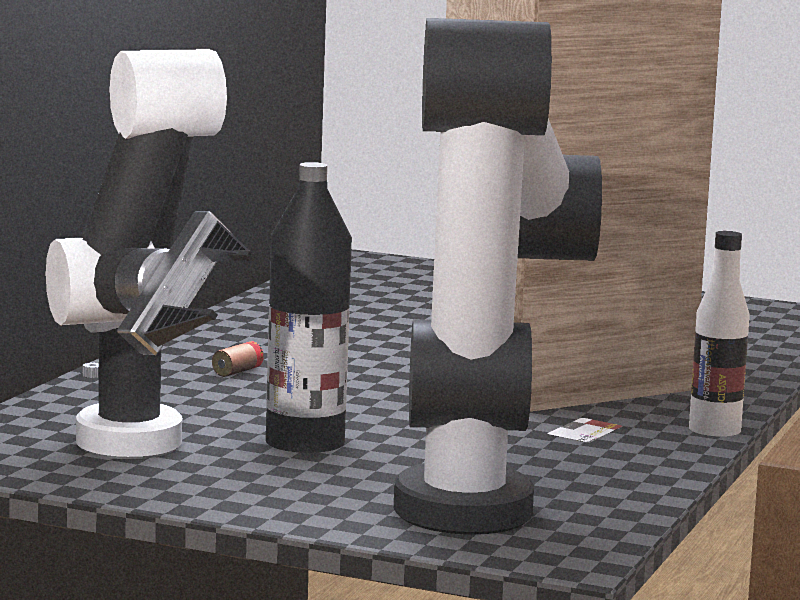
Looking at this photo, what's the depth of the card near [585, 430]?
270 centimetres

distance from camera to the surface at [703, 96]?
280 centimetres

Which is closest to the camera between the surface at [434, 446] and the surface at [547, 338]?
the surface at [434, 446]

At what distance from the camera does the surface at [21, 430] appear?
262 centimetres

Give the 3D distance separating the surface at [434, 446] and the bottle near [720, 345].
47 centimetres

Range to the battery near [237, 359]?
287 centimetres

Give the range difference of the surface at [265, 301] relative to the surface at [669, 136].
48 centimetres

